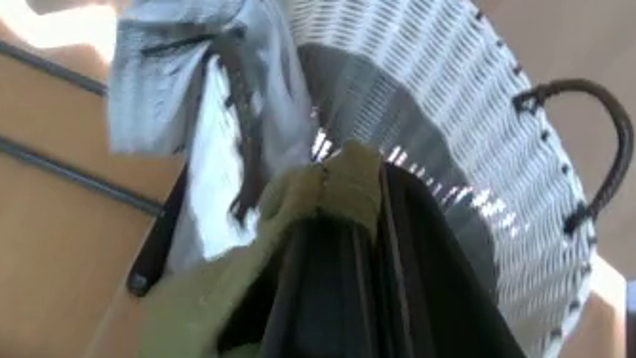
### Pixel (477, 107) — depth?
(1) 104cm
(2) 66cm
2

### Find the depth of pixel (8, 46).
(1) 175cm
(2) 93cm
2

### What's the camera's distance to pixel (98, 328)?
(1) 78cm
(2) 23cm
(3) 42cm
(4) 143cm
1

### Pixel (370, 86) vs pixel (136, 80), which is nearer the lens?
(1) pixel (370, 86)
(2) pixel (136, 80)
2

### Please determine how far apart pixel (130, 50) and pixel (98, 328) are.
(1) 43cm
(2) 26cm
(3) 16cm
1

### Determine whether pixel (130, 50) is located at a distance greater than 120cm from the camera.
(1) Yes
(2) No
2

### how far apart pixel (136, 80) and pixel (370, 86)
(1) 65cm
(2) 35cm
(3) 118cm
2

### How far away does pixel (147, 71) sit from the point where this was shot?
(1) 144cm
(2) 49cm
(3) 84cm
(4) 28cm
2

